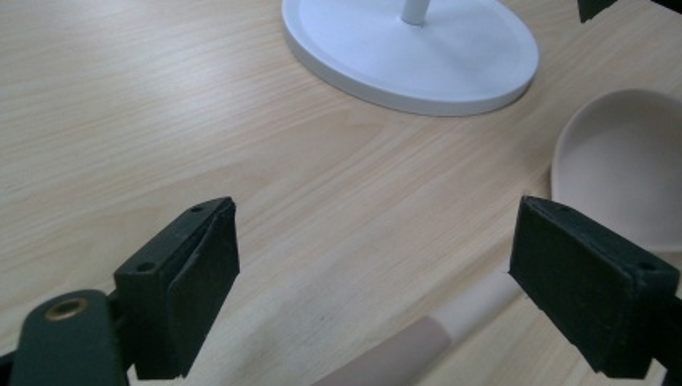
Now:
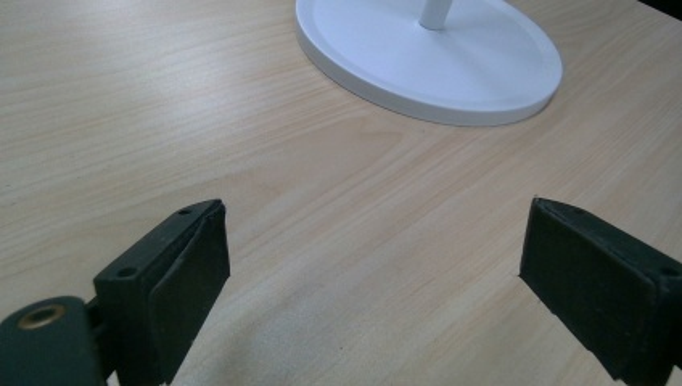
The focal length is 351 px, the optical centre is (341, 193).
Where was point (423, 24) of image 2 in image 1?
[405, 20]
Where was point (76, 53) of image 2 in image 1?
[76, 59]
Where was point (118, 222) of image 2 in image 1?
[121, 213]
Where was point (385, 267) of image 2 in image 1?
[364, 247]
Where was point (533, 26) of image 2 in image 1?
[512, 17]
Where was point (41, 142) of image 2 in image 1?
[48, 142]
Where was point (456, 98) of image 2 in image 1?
[433, 90]
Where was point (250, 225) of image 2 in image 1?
[240, 213]
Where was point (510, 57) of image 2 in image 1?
[489, 48]
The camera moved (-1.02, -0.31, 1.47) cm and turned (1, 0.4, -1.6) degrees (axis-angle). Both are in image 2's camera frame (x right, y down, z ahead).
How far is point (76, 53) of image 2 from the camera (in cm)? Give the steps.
In image 1: (76, 59)
Lens distortion: small
With the camera's turn undone = (76, 59) rotated by (-1, -0.4, 1.6) degrees = (78, 58)
Shift in y = 58 - 53 = 5 px, too small to triangulate
Depth ≈ 20.7 cm
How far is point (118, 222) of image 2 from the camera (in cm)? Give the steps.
In image 1: (121, 213)
Lens distortion: small
With the camera's turn undone = (121, 213) rotated by (-1, -0.4, 1.6) degrees = (117, 213)
Shift in y = 213 - 222 = -9 px, too small to triangulate
Depth ≈ 14.7 cm
